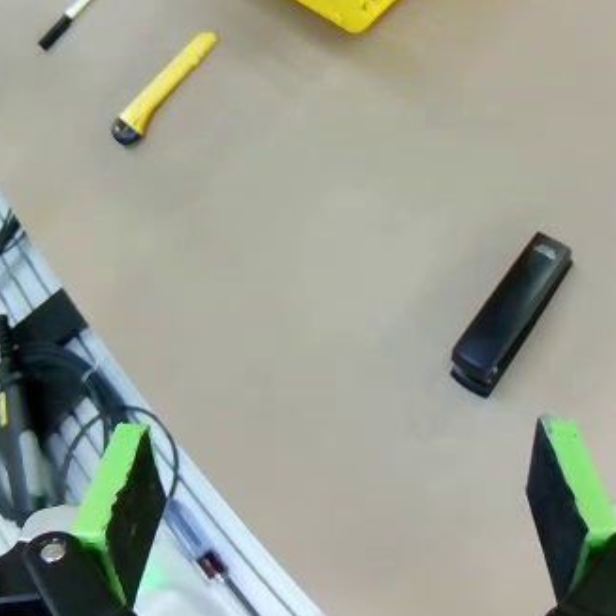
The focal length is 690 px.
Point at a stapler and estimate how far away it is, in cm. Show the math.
Pixel: (509, 313)
Edges: (488, 299), (531, 327)
Span in pixels = √((531 - 488)² + (327 - 299)²) = 51 px
True span ≈ 3.4 cm
Depth = focal length · true span / span in pixels = 690 · 3.4 / 51 = 46.0 cm
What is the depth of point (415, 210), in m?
0.551
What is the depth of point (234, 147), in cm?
65.5
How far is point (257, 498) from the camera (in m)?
0.521
